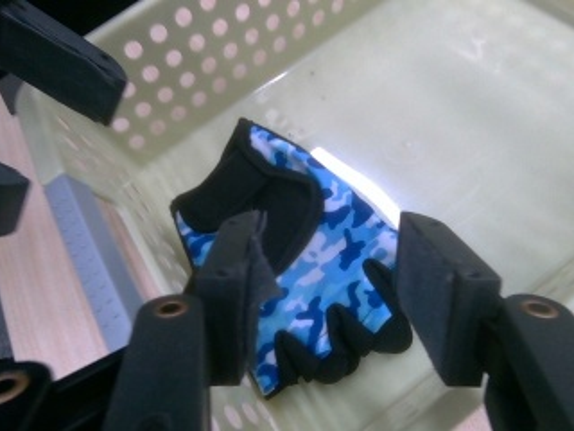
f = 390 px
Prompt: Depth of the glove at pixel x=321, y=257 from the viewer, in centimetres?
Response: The glove at pixel x=321, y=257 sits about 17.3 cm away.

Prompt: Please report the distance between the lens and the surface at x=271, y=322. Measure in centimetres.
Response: Its depth is about 17.2 cm.

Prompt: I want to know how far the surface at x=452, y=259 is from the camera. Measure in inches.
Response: 3.0 in from the camera.

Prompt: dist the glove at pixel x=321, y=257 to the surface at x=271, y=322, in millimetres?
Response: Close to 36 mm.

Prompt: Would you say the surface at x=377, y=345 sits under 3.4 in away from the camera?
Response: no

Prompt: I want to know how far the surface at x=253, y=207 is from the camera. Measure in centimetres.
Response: Close to 18.9 cm.

